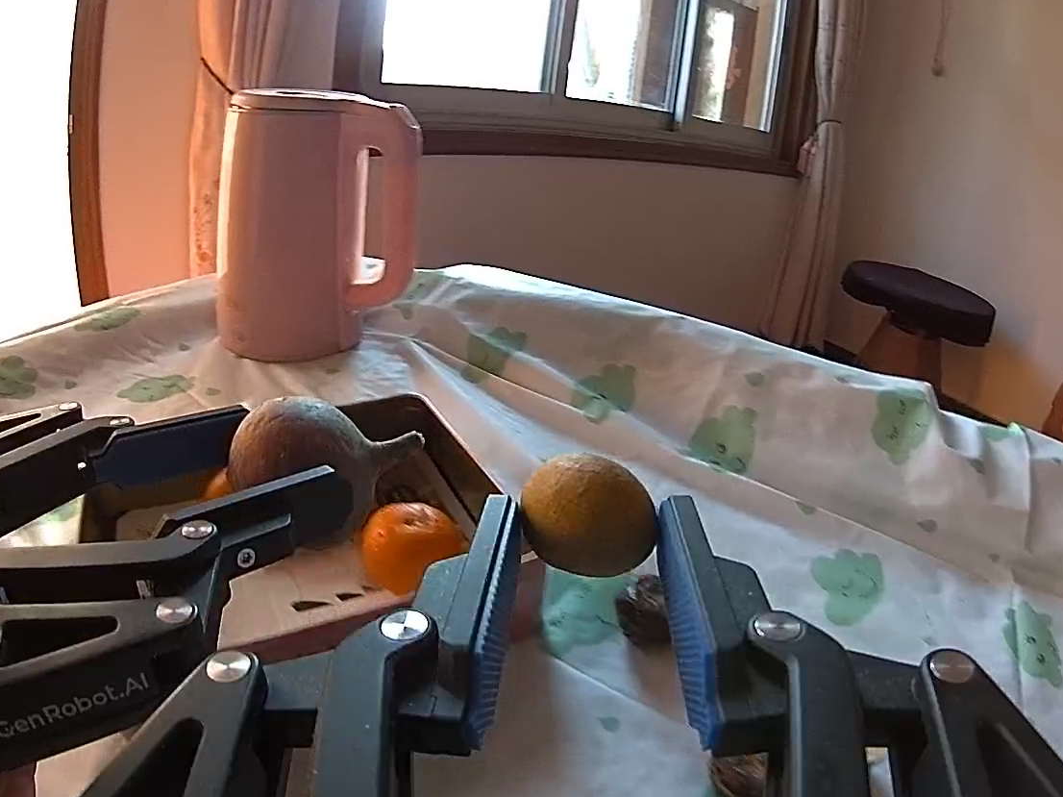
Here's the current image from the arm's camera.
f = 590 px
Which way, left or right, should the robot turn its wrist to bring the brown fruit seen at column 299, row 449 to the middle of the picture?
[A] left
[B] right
A
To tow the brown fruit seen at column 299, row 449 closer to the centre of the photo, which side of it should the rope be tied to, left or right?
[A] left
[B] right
B
